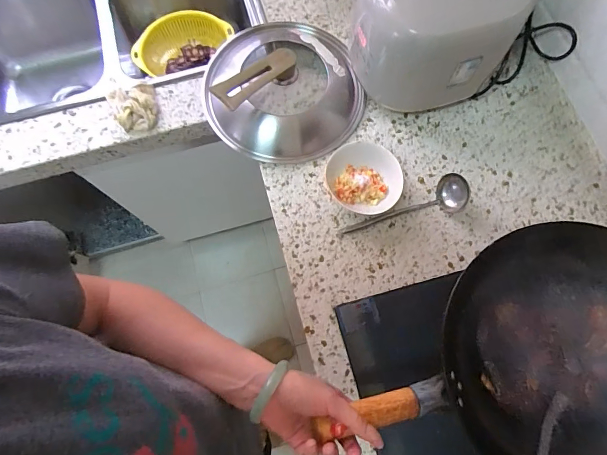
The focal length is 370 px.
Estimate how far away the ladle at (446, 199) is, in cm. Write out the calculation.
Endpoints: (340, 235), (460, 174)
Real size ≈ 23.6 cm
Apparent size = √((460 - 340)² + (235 - 174)²) = 135 px
Distance from the camera = focal length · real size / apparent size = 370 · 23.6 / 135 = 64.7 cm
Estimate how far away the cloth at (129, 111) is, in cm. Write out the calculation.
Endpoints: (107, 102), (158, 102)
Real size ≈ 9.8 cm
Apparent size = 158 - 107 = 51 px
Distance from the camera = focal length · real size / apparent size = 370 · 9.8 / 51 = 71.1 cm
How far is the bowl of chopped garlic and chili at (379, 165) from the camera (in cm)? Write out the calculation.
Endpoints: (324, 178), (404, 178)
Real size ≈ 14.3 cm
Apparent size = 404 - 324 = 80 px
Distance from the camera = focal length · real size / apparent size = 370 · 14.3 / 80 = 66.1 cm
